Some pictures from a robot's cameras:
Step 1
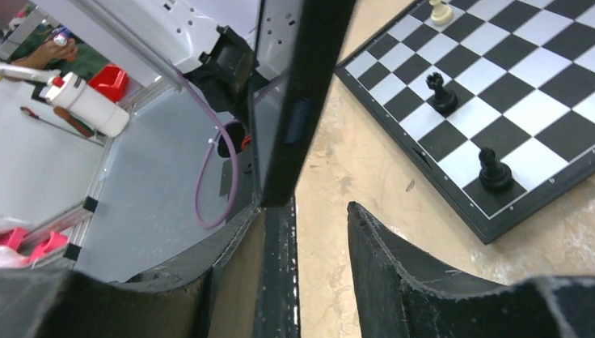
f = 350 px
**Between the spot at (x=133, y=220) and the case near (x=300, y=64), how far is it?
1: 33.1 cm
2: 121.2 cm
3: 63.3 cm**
3: 63.3 cm

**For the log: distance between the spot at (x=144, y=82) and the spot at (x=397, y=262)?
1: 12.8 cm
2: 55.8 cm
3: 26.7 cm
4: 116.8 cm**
4: 116.8 cm

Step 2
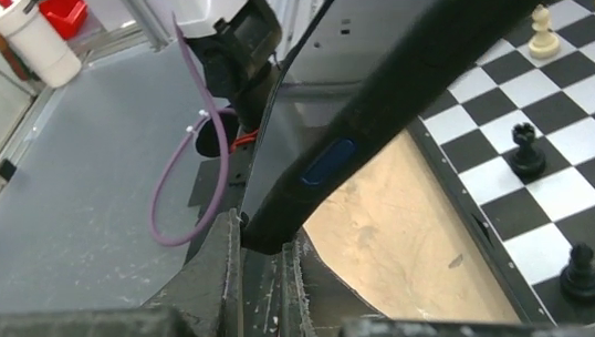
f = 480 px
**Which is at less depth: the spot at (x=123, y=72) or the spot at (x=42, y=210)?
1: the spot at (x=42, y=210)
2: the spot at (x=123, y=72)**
1: the spot at (x=42, y=210)

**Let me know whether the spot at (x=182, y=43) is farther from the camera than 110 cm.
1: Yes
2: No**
2: No

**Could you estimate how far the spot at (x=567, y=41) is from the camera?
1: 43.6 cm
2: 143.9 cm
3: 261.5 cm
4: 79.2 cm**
1: 43.6 cm

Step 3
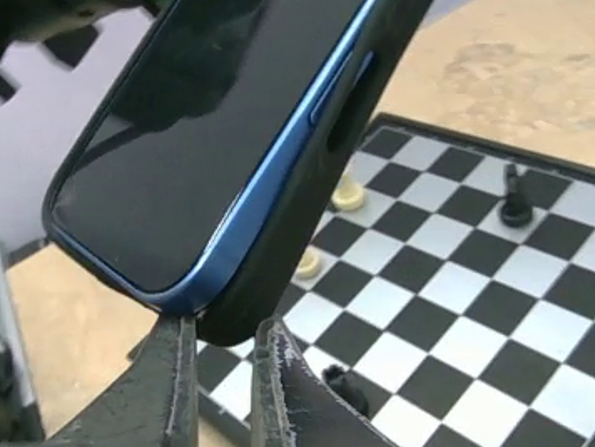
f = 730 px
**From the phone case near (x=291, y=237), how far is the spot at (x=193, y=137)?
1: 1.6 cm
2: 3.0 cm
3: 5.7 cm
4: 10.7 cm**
2: 3.0 cm

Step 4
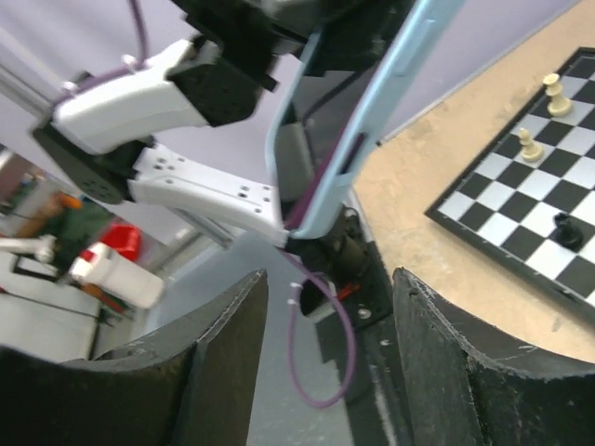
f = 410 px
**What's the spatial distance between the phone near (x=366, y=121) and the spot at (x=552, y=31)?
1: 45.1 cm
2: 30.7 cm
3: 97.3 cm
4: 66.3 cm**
4: 66.3 cm

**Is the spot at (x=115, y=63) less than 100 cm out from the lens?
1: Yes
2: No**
1: Yes

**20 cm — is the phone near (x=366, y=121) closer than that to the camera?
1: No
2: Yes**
2: Yes

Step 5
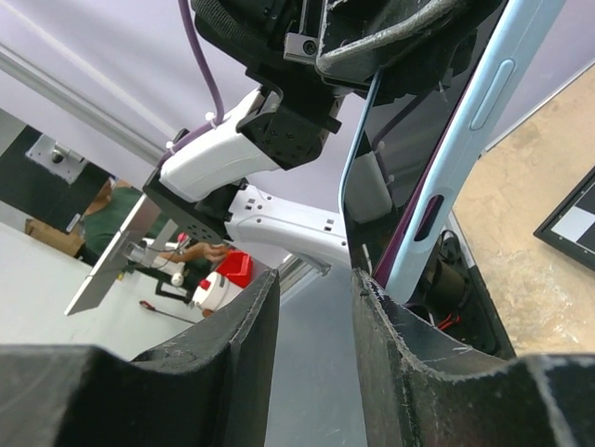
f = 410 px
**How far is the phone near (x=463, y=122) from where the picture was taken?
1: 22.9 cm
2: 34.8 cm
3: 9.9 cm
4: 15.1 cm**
3: 9.9 cm

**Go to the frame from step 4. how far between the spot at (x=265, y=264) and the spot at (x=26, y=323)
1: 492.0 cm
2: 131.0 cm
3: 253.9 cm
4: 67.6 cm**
3: 253.9 cm

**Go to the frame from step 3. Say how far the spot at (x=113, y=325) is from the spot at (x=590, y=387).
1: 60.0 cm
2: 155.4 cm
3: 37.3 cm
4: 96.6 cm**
3: 37.3 cm

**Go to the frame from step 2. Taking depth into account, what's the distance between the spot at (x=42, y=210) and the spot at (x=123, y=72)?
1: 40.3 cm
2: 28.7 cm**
2: 28.7 cm

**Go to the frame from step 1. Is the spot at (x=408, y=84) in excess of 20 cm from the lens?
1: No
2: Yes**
2: Yes

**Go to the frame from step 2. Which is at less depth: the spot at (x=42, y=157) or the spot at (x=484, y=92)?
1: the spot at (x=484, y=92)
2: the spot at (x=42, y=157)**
1: the spot at (x=484, y=92)

